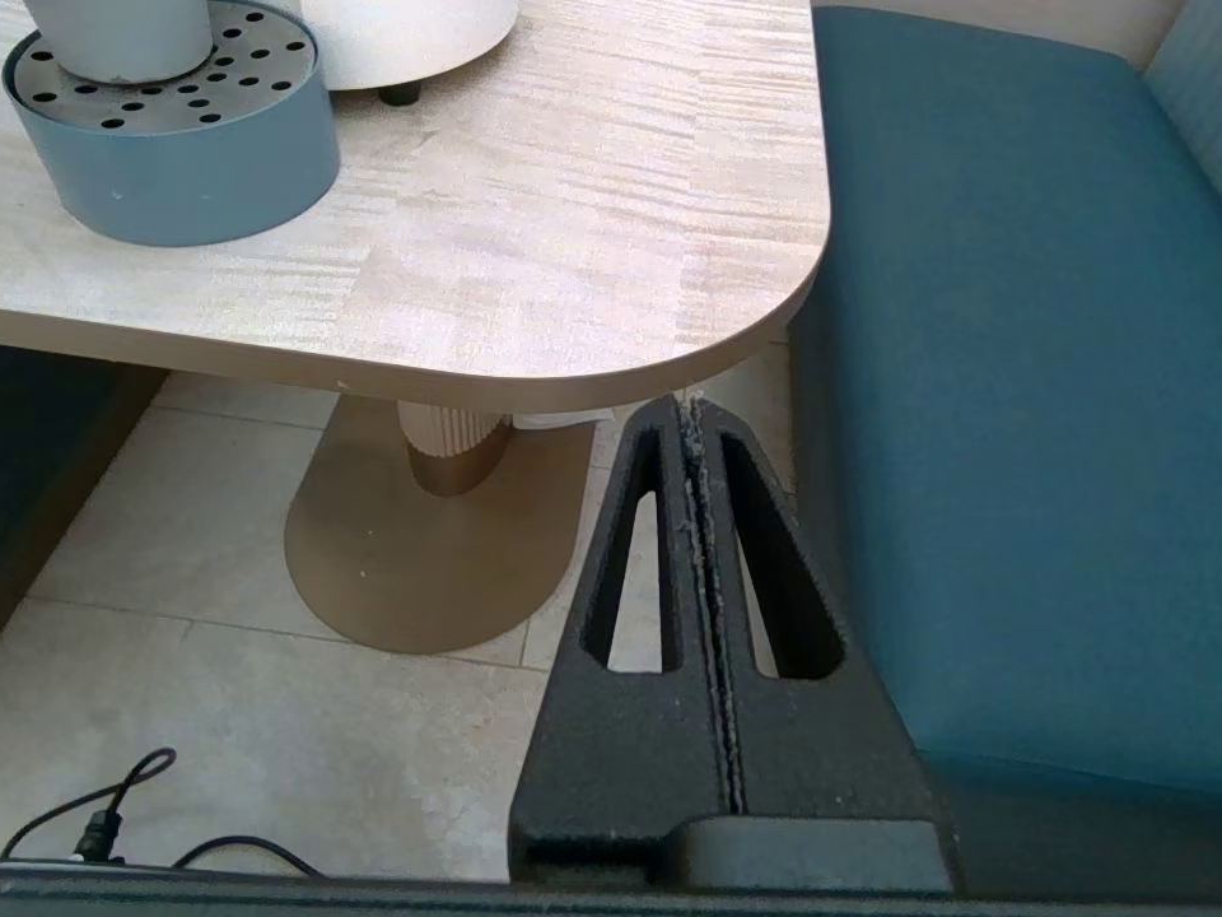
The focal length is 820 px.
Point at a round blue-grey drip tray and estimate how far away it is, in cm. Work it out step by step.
Position in the image: (189, 161)
Edge pixels: (38, 154), (328, 99)
Span in the image = sqrt((328 - 38)^2 + (154 - 99)^2) = 295 px
Real span ≈ 11.4 cm
Depth = focal length * real span / span in the image = 820 * 11.4 / 295 = 31.7 cm
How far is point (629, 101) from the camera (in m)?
0.46
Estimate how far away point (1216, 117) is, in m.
1.04
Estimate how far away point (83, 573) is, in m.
1.03
